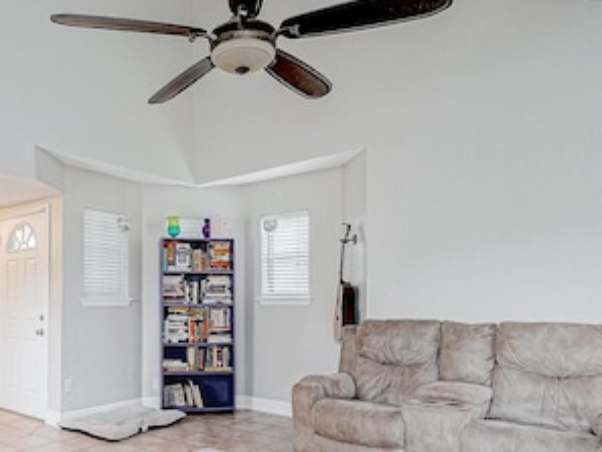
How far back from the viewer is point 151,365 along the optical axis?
18.1 feet

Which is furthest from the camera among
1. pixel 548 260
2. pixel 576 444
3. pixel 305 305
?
pixel 305 305

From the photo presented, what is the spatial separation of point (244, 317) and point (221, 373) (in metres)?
0.68

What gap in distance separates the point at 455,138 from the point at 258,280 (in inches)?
92.0

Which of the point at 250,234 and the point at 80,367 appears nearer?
the point at 80,367

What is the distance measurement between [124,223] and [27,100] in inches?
65.8

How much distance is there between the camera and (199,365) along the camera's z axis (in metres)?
5.44

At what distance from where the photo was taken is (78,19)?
98.4 inches

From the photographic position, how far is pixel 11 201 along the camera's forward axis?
5.07 m

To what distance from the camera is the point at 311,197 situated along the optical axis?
5740 mm

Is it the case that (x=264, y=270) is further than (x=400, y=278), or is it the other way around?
(x=264, y=270)

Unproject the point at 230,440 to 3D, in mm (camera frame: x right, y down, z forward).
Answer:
(-610, 1841, 4431)

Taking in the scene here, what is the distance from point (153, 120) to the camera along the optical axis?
550 cm

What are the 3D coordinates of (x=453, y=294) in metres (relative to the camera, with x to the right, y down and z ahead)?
(1.13, 0.57, 4.60)

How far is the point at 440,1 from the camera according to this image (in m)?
2.58

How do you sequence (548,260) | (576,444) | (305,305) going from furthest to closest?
(305,305) → (548,260) → (576,444)

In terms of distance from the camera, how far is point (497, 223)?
14.9 ft

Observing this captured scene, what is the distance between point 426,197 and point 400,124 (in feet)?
2.18

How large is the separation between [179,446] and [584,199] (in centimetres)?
346

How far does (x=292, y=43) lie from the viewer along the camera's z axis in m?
5.50

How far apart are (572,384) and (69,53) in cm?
450

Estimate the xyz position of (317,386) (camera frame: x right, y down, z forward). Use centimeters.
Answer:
(9, 114, 384)

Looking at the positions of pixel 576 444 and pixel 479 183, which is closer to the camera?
pixel 576 444
